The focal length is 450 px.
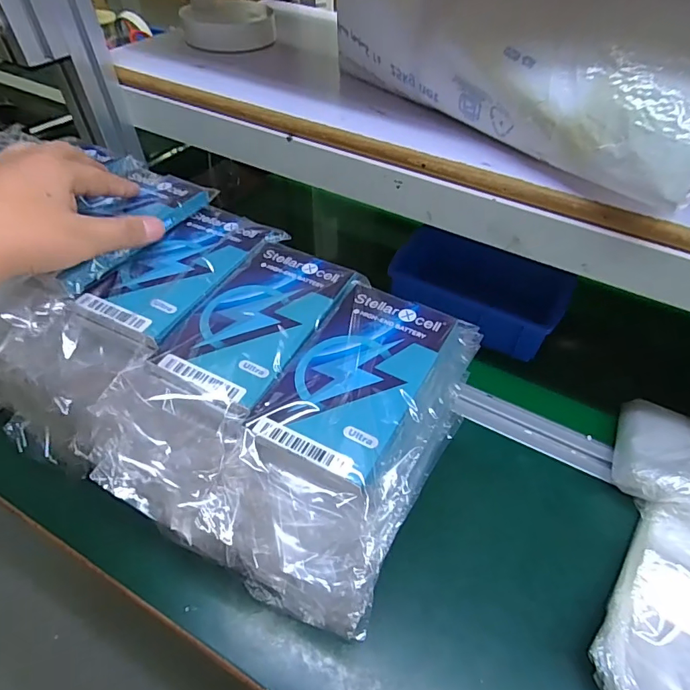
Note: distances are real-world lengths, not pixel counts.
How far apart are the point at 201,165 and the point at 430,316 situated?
1.910 feet

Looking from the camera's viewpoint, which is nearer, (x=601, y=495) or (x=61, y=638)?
(x=601, y=495)

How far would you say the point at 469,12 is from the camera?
33.5cm

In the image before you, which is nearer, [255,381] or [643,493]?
[255,381]

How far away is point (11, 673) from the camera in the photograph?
2.879ft

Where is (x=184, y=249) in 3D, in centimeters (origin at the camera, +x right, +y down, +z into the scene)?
(-11.8, -6.9, 35.0)

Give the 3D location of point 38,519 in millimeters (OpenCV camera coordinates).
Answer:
(-262, 150, 388)

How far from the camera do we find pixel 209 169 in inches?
29.55

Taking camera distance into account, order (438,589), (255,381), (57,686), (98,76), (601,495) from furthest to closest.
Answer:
(57,686) > (98,76) > (601,495) > (438,589) > (255,381)

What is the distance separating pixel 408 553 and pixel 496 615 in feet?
0.280

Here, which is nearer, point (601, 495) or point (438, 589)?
point (438, 589)

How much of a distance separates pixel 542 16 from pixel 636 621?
0.433 meters

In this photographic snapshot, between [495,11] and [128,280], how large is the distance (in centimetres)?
30.8

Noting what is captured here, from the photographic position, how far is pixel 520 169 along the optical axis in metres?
0.346

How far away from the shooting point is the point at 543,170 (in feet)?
1.120

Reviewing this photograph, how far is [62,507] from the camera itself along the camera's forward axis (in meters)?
0.393

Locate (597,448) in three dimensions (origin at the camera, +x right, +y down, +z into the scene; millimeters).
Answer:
(260, 107, 449)

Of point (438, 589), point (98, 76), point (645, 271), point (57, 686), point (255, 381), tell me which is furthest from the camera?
point (57, 686)

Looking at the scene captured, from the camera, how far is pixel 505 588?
0.362 meters

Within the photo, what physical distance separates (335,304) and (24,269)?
7.06 inches

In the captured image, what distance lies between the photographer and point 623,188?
0.294 meters

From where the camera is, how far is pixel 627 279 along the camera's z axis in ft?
1.083

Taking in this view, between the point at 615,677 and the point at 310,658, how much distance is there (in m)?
0.227
